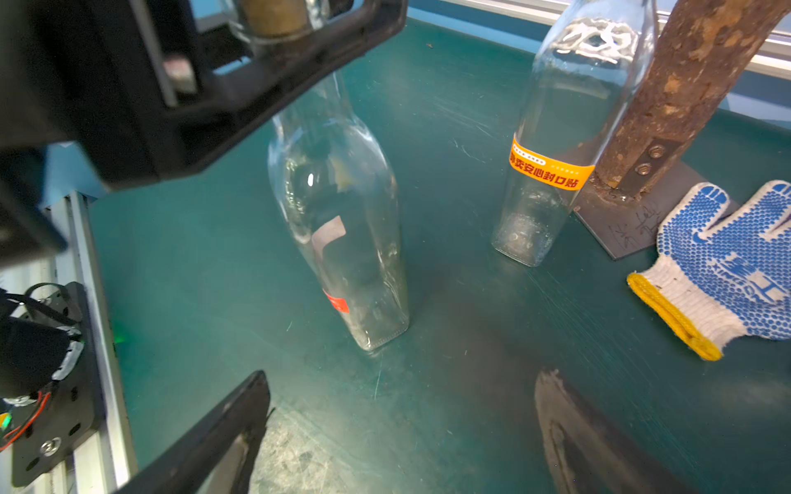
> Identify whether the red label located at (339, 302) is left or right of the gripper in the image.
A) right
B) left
B) left
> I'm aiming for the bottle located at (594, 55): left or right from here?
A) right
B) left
A) right
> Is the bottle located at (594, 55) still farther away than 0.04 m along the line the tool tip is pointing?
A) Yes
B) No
A) Yes
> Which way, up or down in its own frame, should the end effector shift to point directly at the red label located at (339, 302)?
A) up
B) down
B) down
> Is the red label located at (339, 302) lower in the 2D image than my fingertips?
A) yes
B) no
B) no
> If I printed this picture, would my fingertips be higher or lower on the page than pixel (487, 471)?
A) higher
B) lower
A) higher
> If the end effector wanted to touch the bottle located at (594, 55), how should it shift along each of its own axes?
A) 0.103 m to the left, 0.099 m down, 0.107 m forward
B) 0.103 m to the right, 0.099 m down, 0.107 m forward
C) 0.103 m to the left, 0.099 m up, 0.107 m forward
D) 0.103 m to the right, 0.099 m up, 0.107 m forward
D) 0.103 m to the right, 0.099 m up, 0.107 m forward
